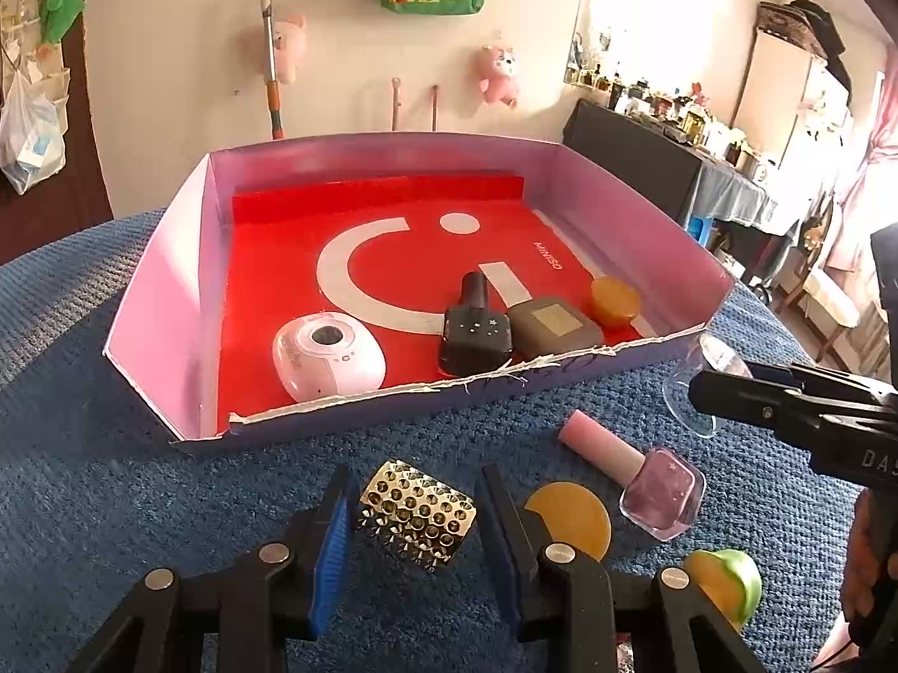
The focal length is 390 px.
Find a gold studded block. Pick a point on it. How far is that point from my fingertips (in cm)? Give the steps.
Where the fingertips would meet: at (413, 481), depth ~ 13.1 cm
Gold studded block: at (417, 522), depth ~ 10.5 cm
Forward = object depth - fingertip depth = 10.5 - 13.1 = -2.6 cm
Right of the fingertips ~ 0.1 cm
Down from the fingertips ~ 0.6 cm
Distance = sqrt(forward**2 + right**2 + down**2) = sqrt((-2.6)**2 + 0.1**2 + 0.6**2) = 2.7 cm
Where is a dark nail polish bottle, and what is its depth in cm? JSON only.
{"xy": [475, 332], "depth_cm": 18.7}
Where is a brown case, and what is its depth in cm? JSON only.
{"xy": [554, 325], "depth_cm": 20.0}
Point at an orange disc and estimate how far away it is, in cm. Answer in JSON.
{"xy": [614, 298], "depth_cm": 22.7}
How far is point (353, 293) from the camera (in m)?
0.233
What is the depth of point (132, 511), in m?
0.130
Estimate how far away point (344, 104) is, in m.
1.063
